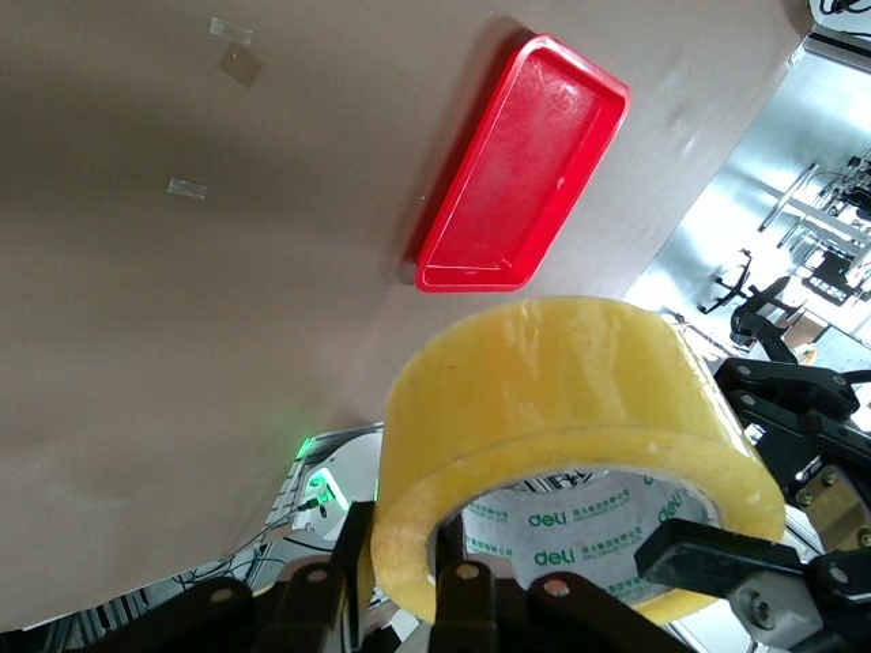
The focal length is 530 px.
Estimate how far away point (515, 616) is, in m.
0.109
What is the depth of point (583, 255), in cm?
102.3
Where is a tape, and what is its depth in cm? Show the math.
Pixel: (558, 384)
Edge pixels: (382, 459), (760, 461)
Size in the image = √((760 - 382)² + (461 - 459)²) = 378 px
Physical size ≈ 9.1 cm
Distance = focal length · physical size / size in the image = 530 · 9.1 / 378 = 12.8 cm
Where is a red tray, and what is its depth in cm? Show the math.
Pixel: (554, 114)
Edge pixels: (465, 290), (581, 58)
Size in the image = √((581 - 465)² + (290 - 58)²) = 259 px
Physical size ≈ 33.9 cm
Distance = focal length · physical size / size in the image = 530 · 33.9 / 259 = 69.4 cm
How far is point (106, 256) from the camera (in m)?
0.445
